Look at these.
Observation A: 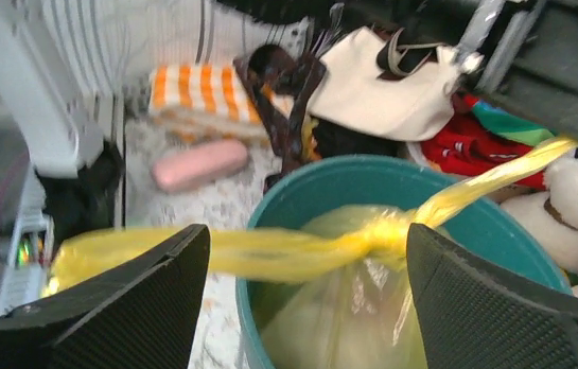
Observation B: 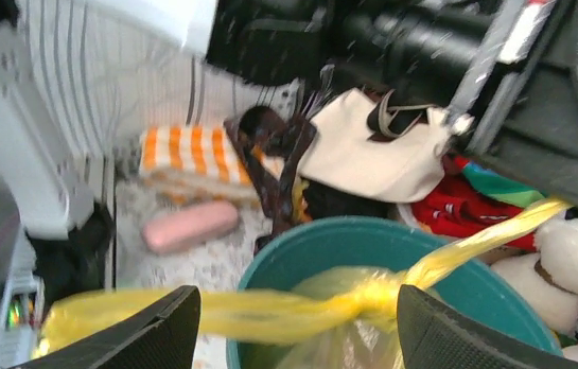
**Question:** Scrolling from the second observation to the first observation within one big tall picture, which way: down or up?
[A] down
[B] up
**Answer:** A

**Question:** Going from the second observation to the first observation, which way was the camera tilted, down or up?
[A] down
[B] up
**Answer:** A

